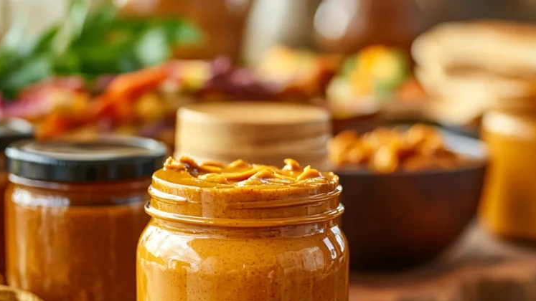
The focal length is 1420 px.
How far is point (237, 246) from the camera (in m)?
0.572
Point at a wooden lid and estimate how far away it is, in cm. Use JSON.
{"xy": [247, 125], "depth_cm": 69.8}
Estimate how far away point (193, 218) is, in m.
0.573
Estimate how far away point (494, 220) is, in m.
0.941
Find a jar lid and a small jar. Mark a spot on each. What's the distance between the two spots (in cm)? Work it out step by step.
Jar lid: at (87, 158), depth ≈ 64.5 cm
Small jar: at (242, 283), depth ≈ 56.8 cm
Offset across the image ≈ 9.3 cm
Depth offset = 64.5 - 56.8 = 7.7 cm
Distance = sqrt(offset across the image^2 + depth offset^2) = sqrt(9.3^2 + 7.7^2) = 12.1 cm
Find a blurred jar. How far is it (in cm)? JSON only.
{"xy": [79, 225], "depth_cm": 64.4}
